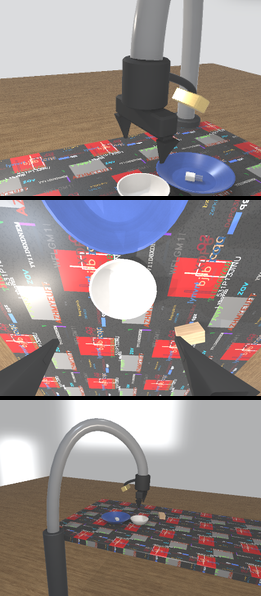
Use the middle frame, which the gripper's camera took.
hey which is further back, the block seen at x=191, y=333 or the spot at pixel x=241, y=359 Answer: The spot at pixel x=241, y=359
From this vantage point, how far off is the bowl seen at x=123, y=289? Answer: 18.5 cm
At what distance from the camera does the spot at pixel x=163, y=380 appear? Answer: 34.2 cm
